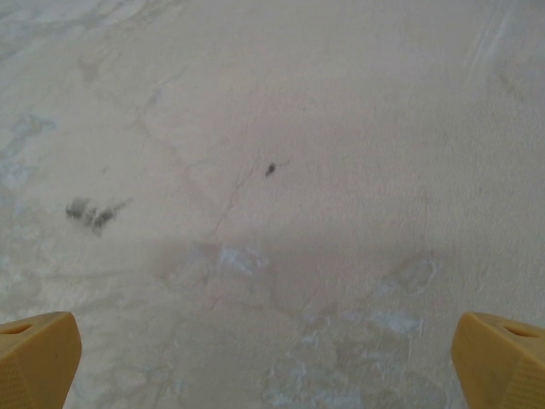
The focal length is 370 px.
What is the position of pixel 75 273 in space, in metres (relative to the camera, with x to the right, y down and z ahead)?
(-0.096, 0.033, 0.177)

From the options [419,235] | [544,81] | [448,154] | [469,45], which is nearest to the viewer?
[419,235]

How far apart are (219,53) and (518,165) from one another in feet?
0.672

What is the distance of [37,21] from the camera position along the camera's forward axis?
316 millimetres

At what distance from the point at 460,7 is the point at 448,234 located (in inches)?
8.12

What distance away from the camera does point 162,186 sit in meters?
0.203

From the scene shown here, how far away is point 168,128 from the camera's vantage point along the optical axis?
22.9cm

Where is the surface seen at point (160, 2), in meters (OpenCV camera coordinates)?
(-0.099, -0.178, 0.318)

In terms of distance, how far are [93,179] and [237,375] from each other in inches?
5.38

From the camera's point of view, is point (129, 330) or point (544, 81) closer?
point (129, 330)

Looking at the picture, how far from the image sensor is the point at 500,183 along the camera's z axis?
189mm

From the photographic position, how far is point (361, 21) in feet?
0.917

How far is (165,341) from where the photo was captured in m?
0.157

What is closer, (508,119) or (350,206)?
(350,206)

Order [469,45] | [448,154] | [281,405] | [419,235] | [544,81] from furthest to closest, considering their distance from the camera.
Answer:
[469,45] > [544,81] > [448,154] > [419,235] > [281,405]

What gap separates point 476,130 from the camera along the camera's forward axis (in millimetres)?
210

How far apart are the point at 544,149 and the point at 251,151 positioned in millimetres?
160

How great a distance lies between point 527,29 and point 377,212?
195mm

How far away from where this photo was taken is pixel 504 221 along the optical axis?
0.177 m

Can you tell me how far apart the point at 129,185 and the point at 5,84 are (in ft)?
0.507

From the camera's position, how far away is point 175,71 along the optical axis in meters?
0.261

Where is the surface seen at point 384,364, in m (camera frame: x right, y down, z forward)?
(0.044, 0.063, 0.146)

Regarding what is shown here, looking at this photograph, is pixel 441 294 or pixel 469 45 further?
pixel 469 45
